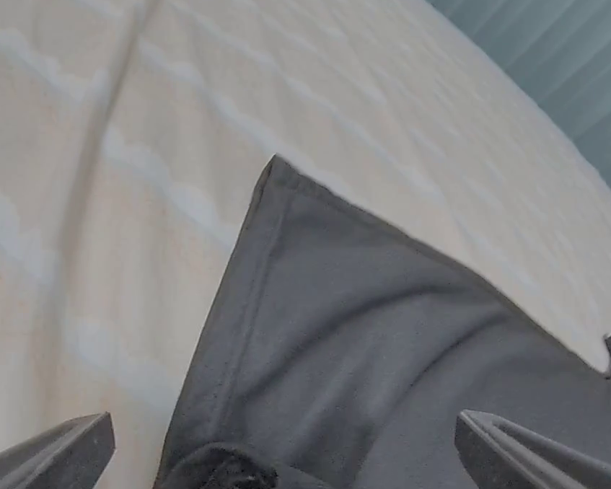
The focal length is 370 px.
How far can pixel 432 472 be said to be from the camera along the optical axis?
6.07 inches

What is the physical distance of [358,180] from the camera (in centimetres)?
24.5

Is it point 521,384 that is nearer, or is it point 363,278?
point 363,278

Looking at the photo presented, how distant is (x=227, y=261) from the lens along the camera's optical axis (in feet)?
0.526

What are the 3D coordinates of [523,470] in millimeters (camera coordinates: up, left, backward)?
(-46, -45, -65)

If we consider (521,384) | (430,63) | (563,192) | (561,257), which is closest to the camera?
(521,384)

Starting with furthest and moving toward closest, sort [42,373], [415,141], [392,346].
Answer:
[415,141]
[392,346]
[42,373]

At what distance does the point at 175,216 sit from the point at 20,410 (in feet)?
0.317

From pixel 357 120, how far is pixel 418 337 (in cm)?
17.9

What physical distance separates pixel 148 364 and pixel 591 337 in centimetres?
43.6

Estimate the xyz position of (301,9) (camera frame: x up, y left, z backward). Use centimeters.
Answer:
(25.7, 0.2, -36.8)

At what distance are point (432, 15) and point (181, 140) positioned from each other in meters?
0.920

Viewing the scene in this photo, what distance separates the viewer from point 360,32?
0.421 metres

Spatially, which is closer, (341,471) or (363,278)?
(341,471)

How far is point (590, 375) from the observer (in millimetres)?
291

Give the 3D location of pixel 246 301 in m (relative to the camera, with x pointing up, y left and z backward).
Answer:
(-0.023, 0.024, -0.149)

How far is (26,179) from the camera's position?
0.126m

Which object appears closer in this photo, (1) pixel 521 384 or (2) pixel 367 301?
(2) pixel 367 301

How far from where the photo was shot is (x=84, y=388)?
104 mm

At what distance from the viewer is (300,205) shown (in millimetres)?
189

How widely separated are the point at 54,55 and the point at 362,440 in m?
0.244

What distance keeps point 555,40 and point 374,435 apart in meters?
1.548

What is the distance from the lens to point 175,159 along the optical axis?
0.567 ft
